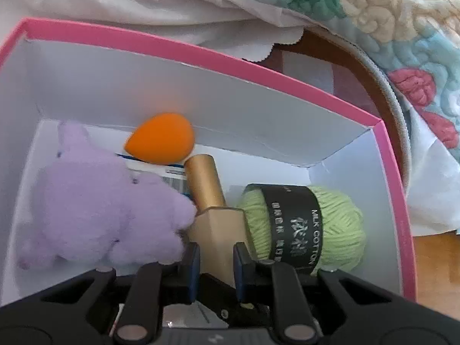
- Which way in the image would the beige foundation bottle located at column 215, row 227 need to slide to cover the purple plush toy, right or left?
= left
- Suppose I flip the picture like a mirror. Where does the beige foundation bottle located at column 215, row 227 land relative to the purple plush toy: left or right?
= left
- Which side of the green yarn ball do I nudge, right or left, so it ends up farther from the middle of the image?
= left
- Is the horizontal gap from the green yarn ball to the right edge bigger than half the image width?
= no
